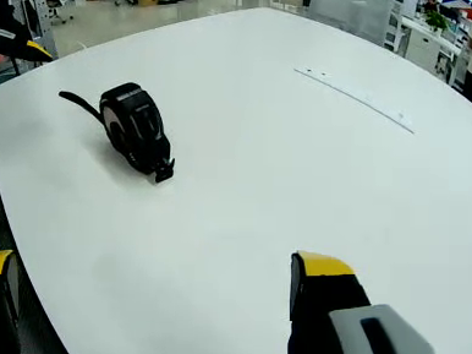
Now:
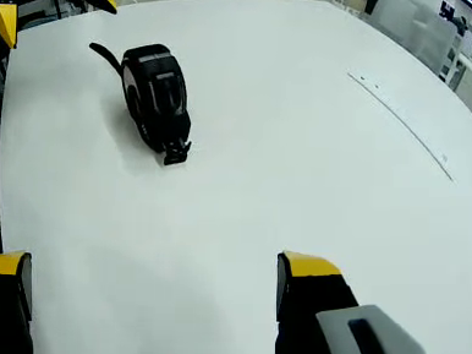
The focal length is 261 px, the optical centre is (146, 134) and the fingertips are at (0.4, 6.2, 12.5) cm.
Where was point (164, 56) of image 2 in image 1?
[137, 92]
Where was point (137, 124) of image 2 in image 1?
[123, 153]
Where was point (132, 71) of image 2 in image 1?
[113, 109]
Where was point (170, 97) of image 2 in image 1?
[150, 125]
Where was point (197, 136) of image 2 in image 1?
[177, 154]
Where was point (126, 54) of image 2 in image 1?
[103, 96]
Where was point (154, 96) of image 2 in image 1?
[137, 126]
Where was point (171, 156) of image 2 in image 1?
[160, 175]
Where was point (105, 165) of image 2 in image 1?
[101, 195]
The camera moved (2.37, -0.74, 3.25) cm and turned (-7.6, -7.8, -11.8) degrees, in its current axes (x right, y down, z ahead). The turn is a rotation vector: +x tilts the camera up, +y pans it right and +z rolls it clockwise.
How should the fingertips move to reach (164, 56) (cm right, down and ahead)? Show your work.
In image 1: (137, 92)
Lens distortion: small
With the camera's turn undone = (137, 92) rotated by (7.6, 7.8, 11.8) degrees = (186, 58)
Disparity in x = 186 - 164 = 22 px
Pixels from centre = 186 - 146 = 40 px
Depth = (focal length * move right - pixels from centre * move ahead) / disparity = (261 * 2.37 - 40 * 3.25) / 22 = (618.57 - 130) / 22 = 488.57 / 22 = 22.2 cm
Right of the camera ~ 1.6 cm
Down from the camera ~ -6.8 cm
Offset = (right, down, depth) - fingertips = (1.6, -6.8, 22.2) - (0.4, 6.2, 12.5) = (1.2, -13.0, 9.7) cm
Is that point where the fingertips would close? no
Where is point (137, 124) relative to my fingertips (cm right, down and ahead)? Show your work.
In image 1: (123, 153)
Lens distortion: small
With the camera's turn undone = (123, 153) rotated by (7.6, 7.8, 11.8) degrees = (159, 117)
Disparity in x = 159 - 137 = 22 px
Pixels from centre = 159 - 146 = 13 px
Depth = (focal length * move right - pixels from centre * move ahead) / disparity = (261 * 2.37 - 13 * 3.25) / 22 = (618.57 - 42.25) / 22 = 576.32 / 22 = 26.2 cm
Right of the camera = (x - centre x) * depth / focal length = (137 - 146) * 26.2 / 261 = -0.9 cm
Down from the camera = (y - centre y) * depth / focal length = (124 - 134) * 26.2 / 261 = -1.0 cm
Offset = (right, down, depth) - fingertips = (-0.9, -1.0, 26.2) - (0.4, 6.2, 12.5) = (-1.3, -7.2, 13.7) cm
Is that point where the fingertips would close? no
